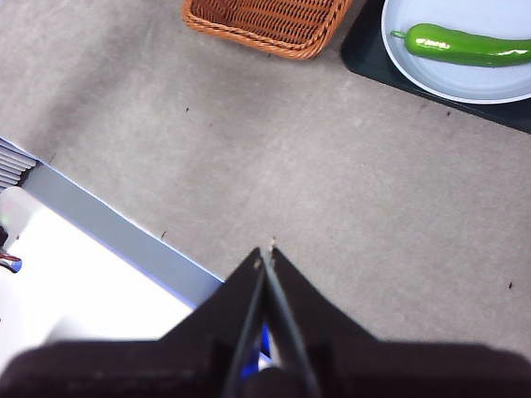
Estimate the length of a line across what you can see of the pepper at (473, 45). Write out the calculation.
True size ≈ 2.6 cm
Endpoints: (472, 64), (474, 34)
Size in the image = √((474 − 472)² + (64 − 34)²) = 30 px
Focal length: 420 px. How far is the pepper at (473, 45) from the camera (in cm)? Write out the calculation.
Depth = focal length × true size ÷ size in the image = 420 × 2.6 ÷ 30 = 36.4 cm
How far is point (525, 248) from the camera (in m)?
0.353
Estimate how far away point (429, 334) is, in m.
0.359
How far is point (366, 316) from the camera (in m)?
0.381
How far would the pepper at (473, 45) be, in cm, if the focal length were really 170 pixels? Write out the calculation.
Depth = focal length × true size ÷ size in the image = 170 × 2.6 ÷ 30 = 14.7 cm
